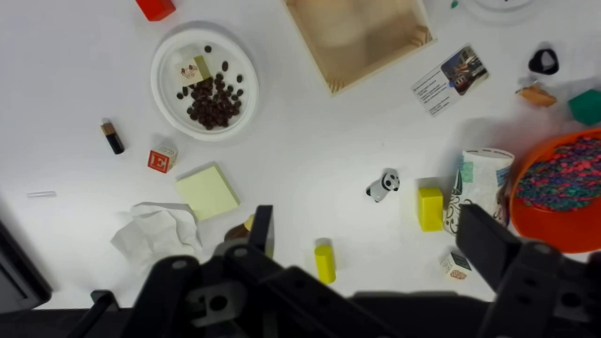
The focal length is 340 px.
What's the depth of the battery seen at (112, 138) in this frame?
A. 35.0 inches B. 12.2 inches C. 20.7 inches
C
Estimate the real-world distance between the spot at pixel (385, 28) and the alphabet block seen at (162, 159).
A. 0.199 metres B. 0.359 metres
B
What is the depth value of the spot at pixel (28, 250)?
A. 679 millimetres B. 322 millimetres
A
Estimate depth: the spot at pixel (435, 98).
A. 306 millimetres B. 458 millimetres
B
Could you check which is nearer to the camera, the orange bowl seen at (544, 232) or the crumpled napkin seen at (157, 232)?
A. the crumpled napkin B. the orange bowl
B
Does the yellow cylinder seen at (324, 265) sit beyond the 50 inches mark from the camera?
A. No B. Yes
A
